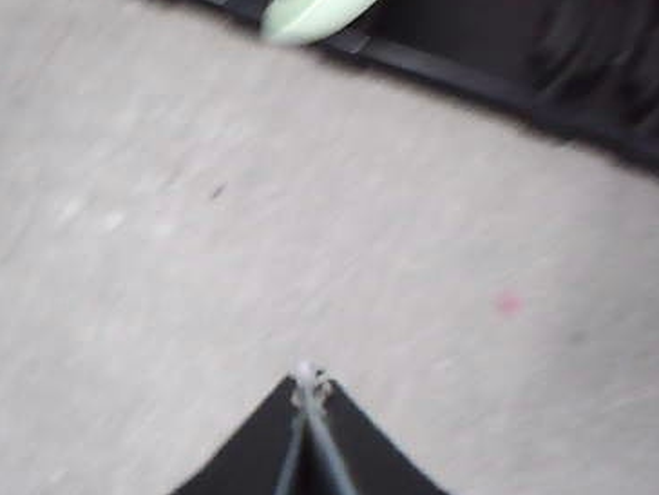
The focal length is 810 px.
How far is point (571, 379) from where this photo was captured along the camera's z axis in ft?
1.317

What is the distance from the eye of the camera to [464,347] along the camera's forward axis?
1.328 ft

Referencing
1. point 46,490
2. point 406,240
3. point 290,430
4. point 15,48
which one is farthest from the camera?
point 15,48

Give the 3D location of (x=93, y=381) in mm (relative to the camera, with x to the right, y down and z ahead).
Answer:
(-115, 65, 395)

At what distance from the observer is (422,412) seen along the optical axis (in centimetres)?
39.5

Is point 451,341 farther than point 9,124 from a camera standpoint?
No

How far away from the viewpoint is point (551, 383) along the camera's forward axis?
0.401 meters

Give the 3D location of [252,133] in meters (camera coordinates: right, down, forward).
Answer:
(-0.041, -0.062, 0.438)

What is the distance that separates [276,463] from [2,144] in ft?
1.248

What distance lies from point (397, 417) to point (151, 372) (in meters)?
0.121

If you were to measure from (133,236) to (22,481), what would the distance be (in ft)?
0.418

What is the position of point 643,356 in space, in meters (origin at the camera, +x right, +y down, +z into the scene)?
(0.154, 0.053, 0.406)

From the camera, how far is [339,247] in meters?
0.419

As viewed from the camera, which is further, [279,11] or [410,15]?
[410,15]

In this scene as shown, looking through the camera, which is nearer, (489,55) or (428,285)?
(428,285)

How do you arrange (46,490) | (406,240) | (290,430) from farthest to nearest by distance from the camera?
1. (406,240)
2. (46,490)
3. (290,430)

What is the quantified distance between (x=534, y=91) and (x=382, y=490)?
368mm

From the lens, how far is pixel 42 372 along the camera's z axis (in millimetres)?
396

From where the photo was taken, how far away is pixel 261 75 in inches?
17.64

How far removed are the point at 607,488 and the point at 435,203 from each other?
16.0cm

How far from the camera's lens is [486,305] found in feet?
1.350

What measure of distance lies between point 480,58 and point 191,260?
191 millimetres

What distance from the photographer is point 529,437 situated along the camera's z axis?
392mm
